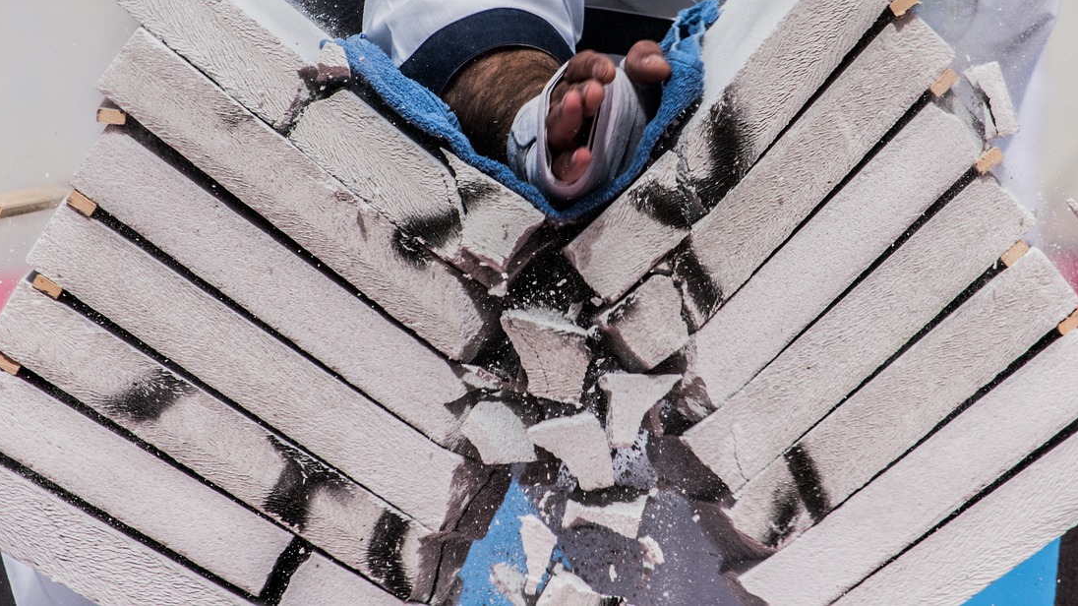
Question: Compute the depth of the wooden spacer block at (x=19, y=202) in camera coordinates. Answer in a sentence.
Answer: The wooden spacer block at (x=19, y=202) lies at roughly 87.4 cm from the camera.

Question: What's the depth to the concrete fragment at (x=256, y=367)? Answer in a sentence.
Answer: The picture puts the concrete fragment at (x=256, y=367) at a depth of 78.7 cm.

Question: Judge whether the blue cloth wrap at (x=451, y=135) lies more than 200 cm away from the camera. (yes/no)
Answer: No

Question: In three-dimensional space, how far apart are the broken concrete block at (x=219, y=441) and the concrete fragment at (x=256, y=367)? Answer in a sentence.
Answer: Measured point to point, the broken concrete block at (x=219, y=441) and the concrete fragment at (x=256, y=367) are 5.5 cm apart.

Question: Give me the depth of the broken concrete block at (x=219, y=441). Answer in a sentence.
Answer: Seen from the camera, the broken concrete block at (x=219, y=441) lies at a depth of 79.6 cm.

